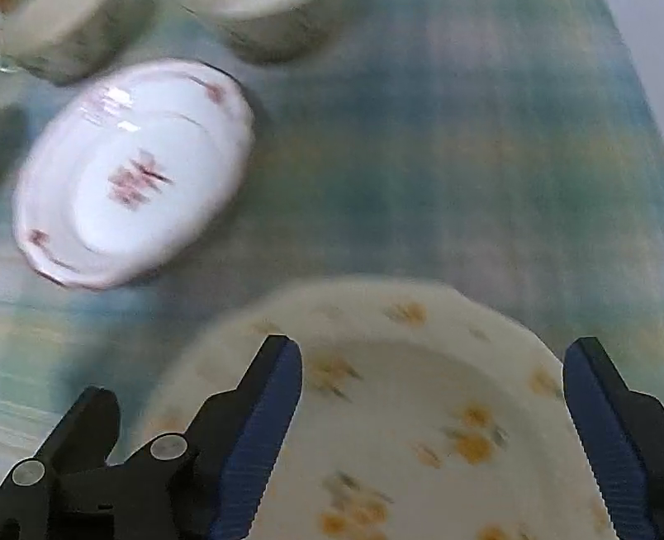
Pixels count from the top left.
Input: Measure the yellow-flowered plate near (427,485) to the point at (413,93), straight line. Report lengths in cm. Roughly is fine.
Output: Just about 25 cm.
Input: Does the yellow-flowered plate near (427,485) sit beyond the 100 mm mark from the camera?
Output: yes
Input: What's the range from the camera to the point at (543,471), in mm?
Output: Close to 181 mm.
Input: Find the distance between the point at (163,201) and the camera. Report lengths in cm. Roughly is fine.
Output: 32 cm.
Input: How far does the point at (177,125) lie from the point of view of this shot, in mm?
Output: 345 mm or so.
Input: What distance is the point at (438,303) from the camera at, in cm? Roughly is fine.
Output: Close to 22 cm.
